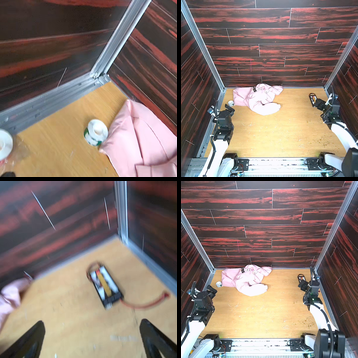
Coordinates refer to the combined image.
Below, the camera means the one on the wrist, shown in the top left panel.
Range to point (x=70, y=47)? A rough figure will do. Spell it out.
four hundred twenty-one millimetres
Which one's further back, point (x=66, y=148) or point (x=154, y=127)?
point (x=154, y=127)
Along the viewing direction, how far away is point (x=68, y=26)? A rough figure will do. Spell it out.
three hundred fifty-six millimetres
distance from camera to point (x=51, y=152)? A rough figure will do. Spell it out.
three hundred forty-eight millimetres
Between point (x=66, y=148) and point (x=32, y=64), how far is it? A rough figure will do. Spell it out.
one hundred eighty-four millimetres
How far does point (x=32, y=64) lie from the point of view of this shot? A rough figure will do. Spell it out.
three hundred sixty-one millimetres
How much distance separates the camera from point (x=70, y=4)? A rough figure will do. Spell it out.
three hundred thirteen millimetres
